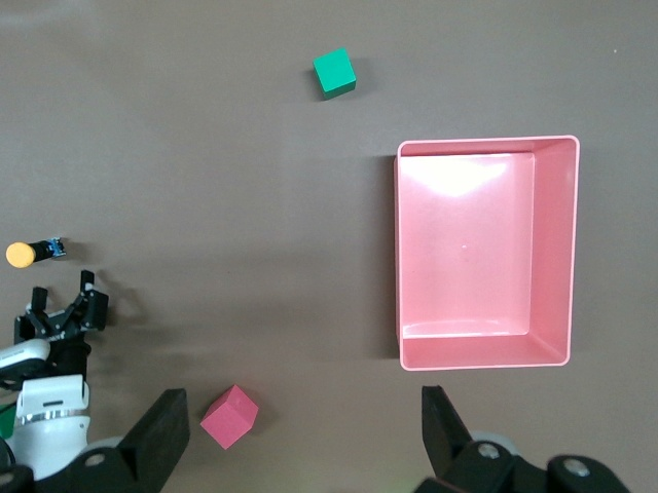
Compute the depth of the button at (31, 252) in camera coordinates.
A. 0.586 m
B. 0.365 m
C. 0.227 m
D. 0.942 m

A

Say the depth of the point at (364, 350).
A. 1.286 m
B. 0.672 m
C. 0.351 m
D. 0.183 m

B

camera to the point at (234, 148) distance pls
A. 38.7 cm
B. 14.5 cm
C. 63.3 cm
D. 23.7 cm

C

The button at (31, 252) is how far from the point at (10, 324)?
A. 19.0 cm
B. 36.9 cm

A

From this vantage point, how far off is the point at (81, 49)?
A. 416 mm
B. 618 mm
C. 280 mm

B

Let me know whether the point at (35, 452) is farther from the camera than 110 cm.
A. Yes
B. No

B

